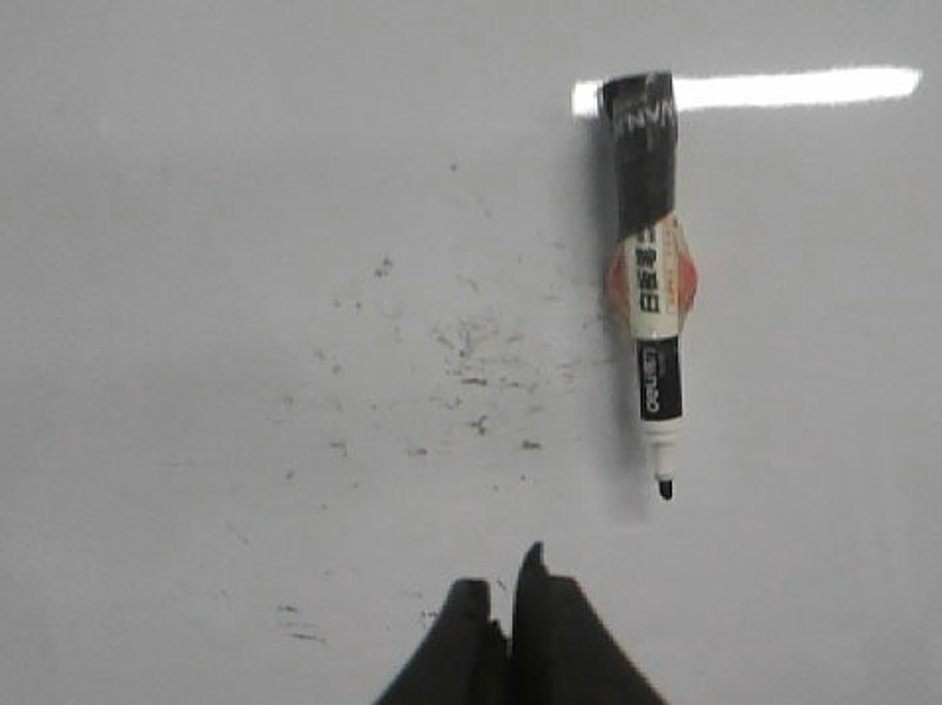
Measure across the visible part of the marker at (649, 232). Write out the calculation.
Actual size ≈ 13.2 cm
Edges: (645, 73), (658, 491)
Apparent size = √((658 - 645)² + (491 - 73)²) = 418 px
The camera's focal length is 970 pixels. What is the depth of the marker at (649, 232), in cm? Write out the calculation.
Distance = focal length × actual size / apparent size = 970 × 13.2 / 418 = 30.6 cm
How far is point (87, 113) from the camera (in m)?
0.308
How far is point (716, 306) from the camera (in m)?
0.329
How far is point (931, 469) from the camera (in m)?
0.348
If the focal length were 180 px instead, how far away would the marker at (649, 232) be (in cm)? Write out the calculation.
Distance = focal length × actual size / apparent size = 180 × 13.2 / 418 = 5.7 cm
